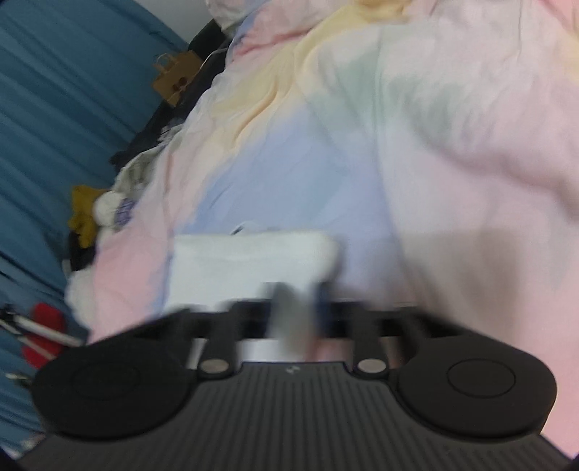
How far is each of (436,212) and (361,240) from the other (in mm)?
58

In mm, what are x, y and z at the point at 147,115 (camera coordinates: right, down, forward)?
(-882, -671, 1327)

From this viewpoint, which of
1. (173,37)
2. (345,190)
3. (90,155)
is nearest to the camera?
(345,190)

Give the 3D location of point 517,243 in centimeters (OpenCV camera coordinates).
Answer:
(12.6, 0.9, 11.5)

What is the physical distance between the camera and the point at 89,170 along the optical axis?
113.2 cm

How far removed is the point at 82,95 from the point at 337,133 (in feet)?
5.180

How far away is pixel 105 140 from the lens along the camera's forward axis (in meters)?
1.172

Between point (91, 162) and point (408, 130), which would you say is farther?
point (91, 162)

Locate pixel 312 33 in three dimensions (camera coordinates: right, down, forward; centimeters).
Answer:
(2.4, -28.1, 31.5)

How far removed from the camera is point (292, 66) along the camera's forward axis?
329mm

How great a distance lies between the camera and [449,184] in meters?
0.154

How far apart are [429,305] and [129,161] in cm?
118.7

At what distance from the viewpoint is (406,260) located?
0.516ft

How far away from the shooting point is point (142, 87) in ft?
4.161

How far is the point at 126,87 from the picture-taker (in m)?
1.196

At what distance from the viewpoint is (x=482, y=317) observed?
0.114 metres

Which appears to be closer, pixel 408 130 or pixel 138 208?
pixel 408 130

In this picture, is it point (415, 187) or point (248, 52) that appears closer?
point (415, 187)

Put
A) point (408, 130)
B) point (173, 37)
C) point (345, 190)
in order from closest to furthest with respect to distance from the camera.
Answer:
point (408, 130), point (345, 190), point (173, 37)

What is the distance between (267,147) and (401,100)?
0.547ft

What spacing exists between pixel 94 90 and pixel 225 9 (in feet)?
3.313

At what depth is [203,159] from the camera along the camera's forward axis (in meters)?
0.381

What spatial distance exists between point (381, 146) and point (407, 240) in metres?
0.079
